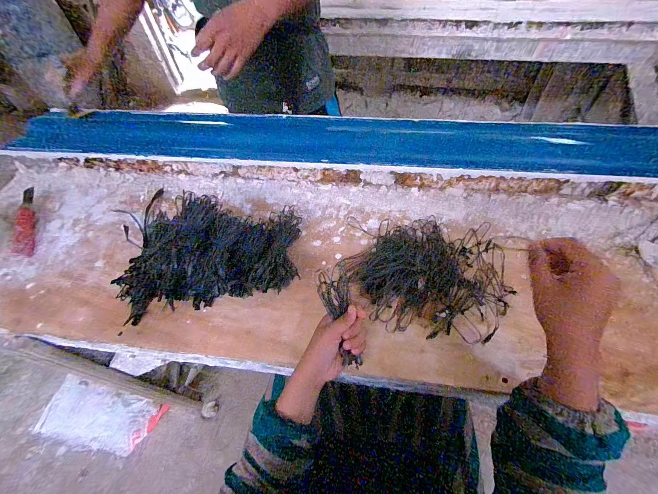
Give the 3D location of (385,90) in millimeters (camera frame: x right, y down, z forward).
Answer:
(458, -1263, 2304)

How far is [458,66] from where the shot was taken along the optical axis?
2.170 m

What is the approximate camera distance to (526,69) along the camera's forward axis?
2.026 metres

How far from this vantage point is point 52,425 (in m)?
1.079

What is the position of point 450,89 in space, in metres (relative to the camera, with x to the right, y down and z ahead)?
(0.958, -1.244, 2.255)

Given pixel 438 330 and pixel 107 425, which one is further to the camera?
pixel 107 425

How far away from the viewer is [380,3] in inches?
46.60

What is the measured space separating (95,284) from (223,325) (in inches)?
9.97

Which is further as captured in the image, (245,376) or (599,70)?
(599,70)

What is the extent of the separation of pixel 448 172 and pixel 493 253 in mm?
182

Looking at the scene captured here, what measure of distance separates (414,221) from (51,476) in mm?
1496

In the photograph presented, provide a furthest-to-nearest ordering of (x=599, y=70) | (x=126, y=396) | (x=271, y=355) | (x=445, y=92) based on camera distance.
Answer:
(x=445, y=92) > (x=599, y=70) > (x=126, y=396) > (x=271, y=355)

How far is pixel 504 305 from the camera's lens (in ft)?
1.516

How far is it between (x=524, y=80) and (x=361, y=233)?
233.9 cm

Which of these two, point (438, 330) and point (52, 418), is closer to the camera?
point (438, 330)

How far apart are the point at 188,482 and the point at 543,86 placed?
2965 mm

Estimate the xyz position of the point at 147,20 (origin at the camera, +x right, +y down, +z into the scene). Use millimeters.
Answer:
(-1334, -1670, 2100)

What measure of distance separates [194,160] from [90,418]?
1.142 meters

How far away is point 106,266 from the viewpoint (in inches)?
21.04

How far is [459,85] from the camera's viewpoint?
2.225 meters

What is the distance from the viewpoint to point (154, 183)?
0.671 m

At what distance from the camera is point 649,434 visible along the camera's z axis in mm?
999

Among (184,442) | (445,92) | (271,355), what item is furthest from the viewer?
(445,92)
